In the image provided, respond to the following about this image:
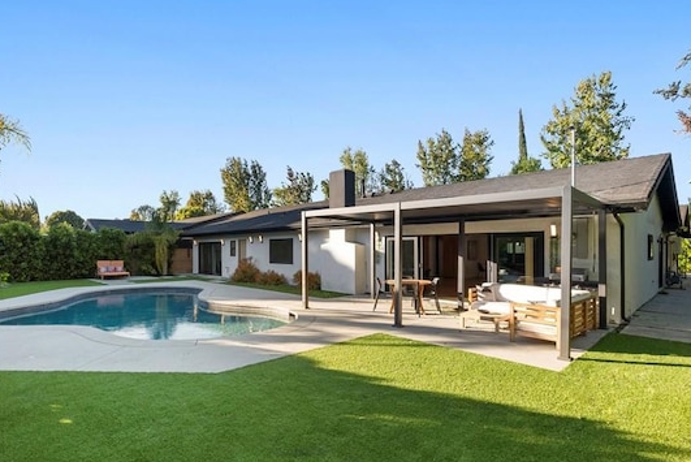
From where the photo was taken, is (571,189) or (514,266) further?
(514,266)

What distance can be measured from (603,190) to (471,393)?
8371mm

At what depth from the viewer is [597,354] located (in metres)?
7.27

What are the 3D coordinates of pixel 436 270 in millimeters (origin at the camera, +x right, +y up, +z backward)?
(4528, -1990, -20506)

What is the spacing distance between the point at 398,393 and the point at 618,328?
693 cm

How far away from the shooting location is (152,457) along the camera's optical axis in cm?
344

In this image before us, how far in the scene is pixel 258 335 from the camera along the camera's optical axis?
27.6ft

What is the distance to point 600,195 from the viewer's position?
10549 mm

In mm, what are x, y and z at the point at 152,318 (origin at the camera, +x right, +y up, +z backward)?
(-6345, -2867, -12668)

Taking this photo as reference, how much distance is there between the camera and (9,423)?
13.3 ft

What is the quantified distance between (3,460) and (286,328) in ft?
19.9

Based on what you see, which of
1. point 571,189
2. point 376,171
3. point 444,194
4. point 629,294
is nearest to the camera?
point 571,189

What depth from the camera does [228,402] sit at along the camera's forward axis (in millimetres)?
4718

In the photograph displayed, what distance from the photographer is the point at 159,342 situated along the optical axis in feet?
24.8

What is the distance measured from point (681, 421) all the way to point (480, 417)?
6.99 feet

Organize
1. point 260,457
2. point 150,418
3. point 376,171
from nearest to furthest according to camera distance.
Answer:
point 260,457 → point 150,418 → point 376,171

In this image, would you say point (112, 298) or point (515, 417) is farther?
point (112, 298)

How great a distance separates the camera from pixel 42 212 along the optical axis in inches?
1951

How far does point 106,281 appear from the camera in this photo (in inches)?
805

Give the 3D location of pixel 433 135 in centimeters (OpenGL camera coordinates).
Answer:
(884, 959, -4178)

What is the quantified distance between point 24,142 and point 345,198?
40.4ft

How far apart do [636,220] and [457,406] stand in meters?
10.7
